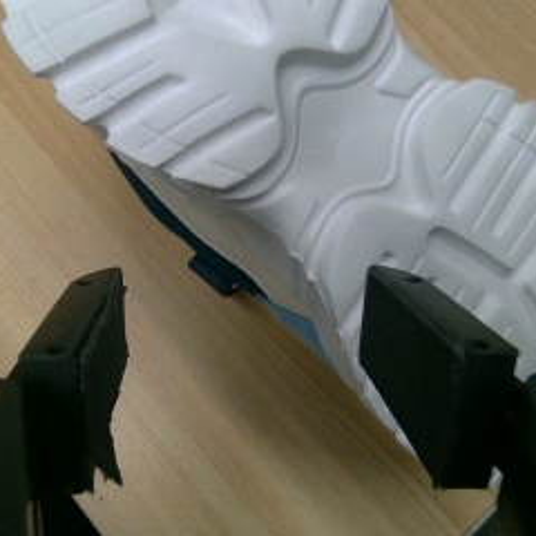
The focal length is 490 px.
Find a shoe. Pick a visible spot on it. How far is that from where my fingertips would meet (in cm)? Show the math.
Where the fingertips would meet: pixel (243, 296), depth ~ 11.2 cm
Shoe: pixel (338, 161), depth ~ 12.5 cm
Ahead = object depth - fingertip depth = 12.5 - 11.2 = 1.3 cm
Right of the fingertips ~ 2.6 cm
Down from the fingertips ~ -3.4 cm
Total distance = sqrt(ahead**2 + right**2 + down**2) = sqrt(1.3**2 + 2.6**2 + (-3.4)**2) = 4.5 cm
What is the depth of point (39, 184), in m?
0.219
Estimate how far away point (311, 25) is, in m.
0.113
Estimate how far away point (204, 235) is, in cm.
15.7
